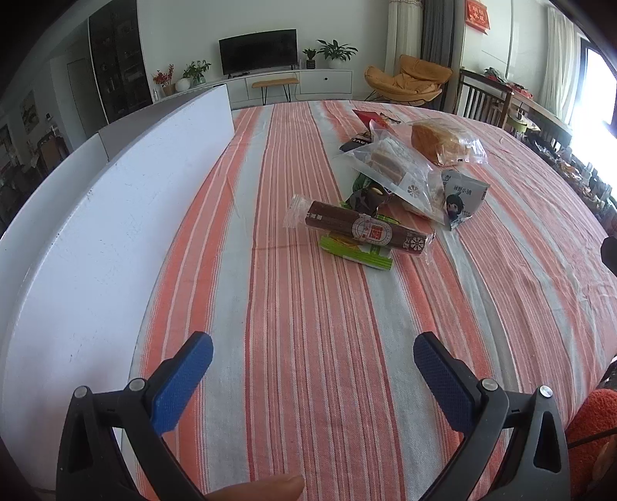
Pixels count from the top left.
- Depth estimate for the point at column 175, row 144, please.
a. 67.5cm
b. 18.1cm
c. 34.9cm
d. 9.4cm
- b
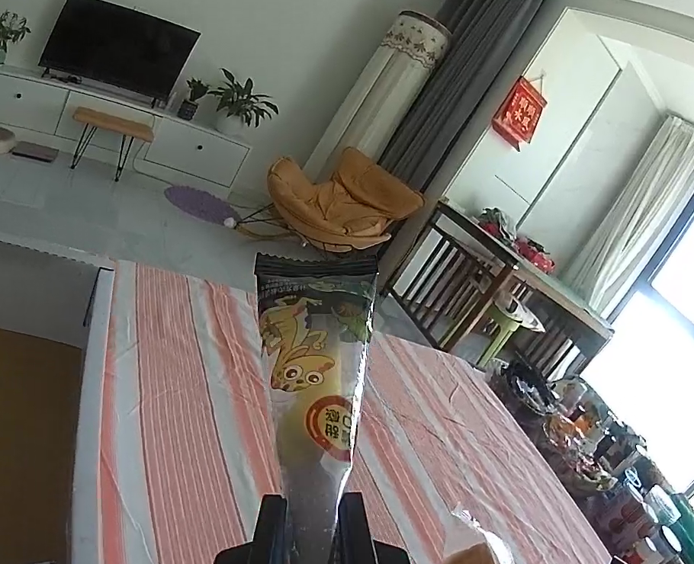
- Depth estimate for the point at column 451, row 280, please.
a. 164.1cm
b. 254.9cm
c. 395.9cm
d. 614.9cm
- b
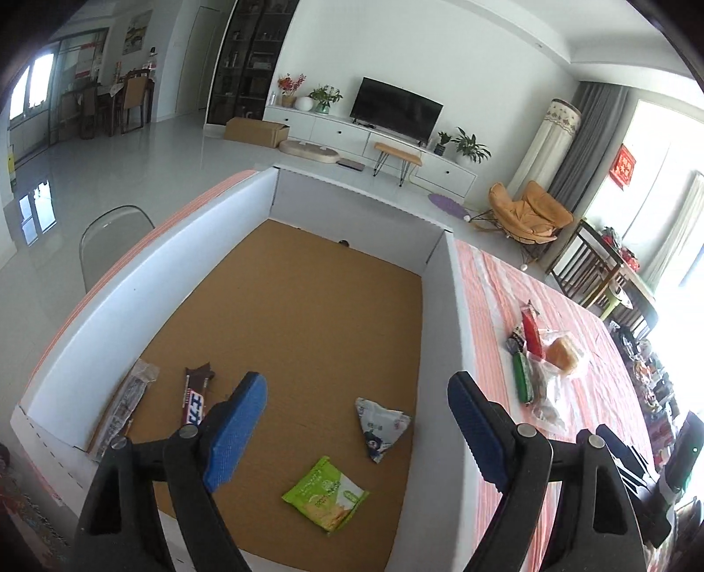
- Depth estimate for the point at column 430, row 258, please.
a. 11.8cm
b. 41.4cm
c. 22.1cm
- b
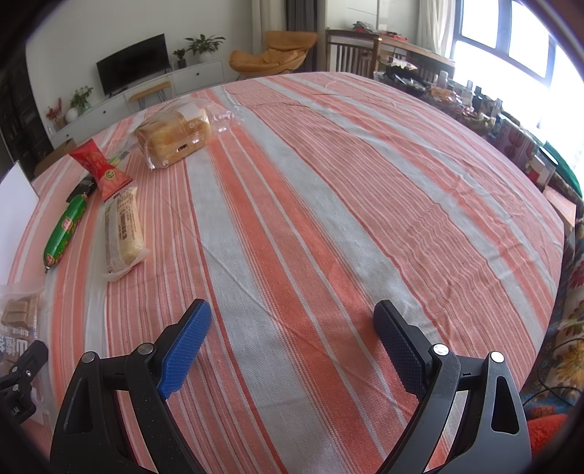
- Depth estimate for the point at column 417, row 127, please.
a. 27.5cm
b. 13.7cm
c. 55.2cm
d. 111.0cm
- a
